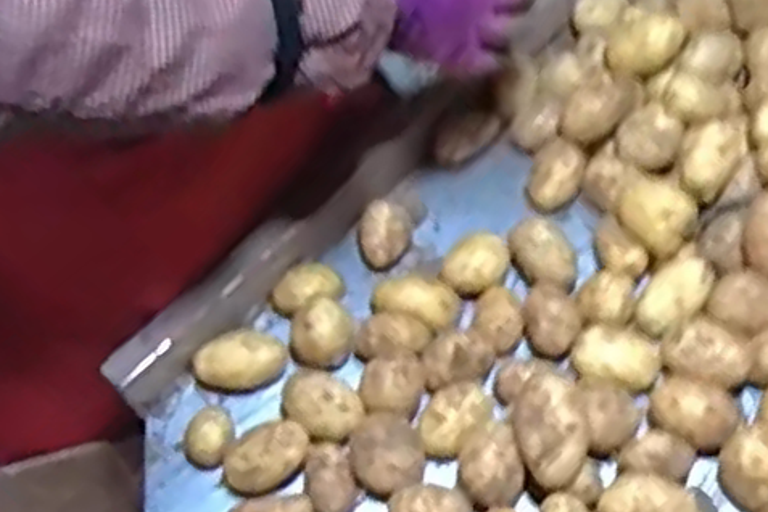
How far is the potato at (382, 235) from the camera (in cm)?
74.9
